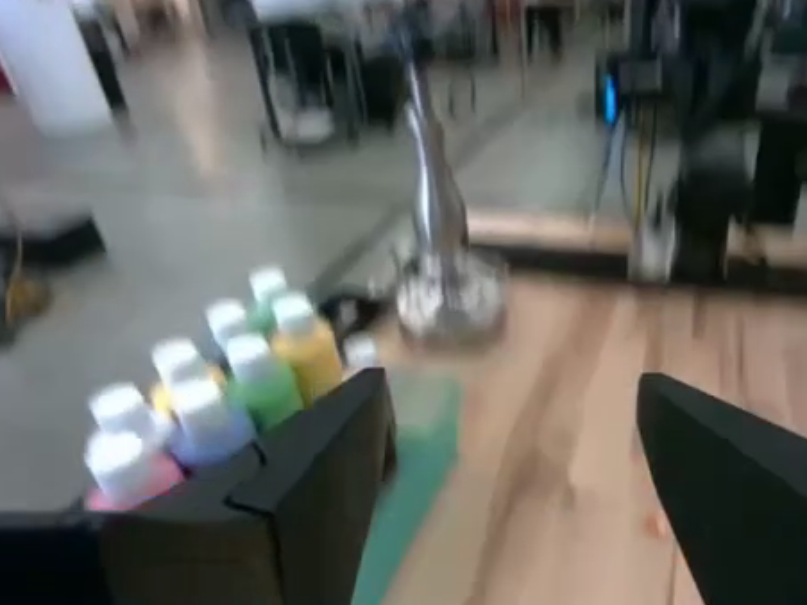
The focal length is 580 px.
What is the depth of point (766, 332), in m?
0.620
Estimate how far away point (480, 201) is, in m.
3.168
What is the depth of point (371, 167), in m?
3.946
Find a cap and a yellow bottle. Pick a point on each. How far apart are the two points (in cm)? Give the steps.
Cap: at (228, 321), depth ≈ 42.5 cm
Yellow bottle: at (303, 344), depth ≈ 43.5 cm
Offset in the image plane ≈ 5.6 cm
Depth offset = 43.5 − 42.5 = 1.0 cm
Total distance = √(offset in the image plane² + depth offset²) = √(5.6² + 1.0²) = 5.7 cm
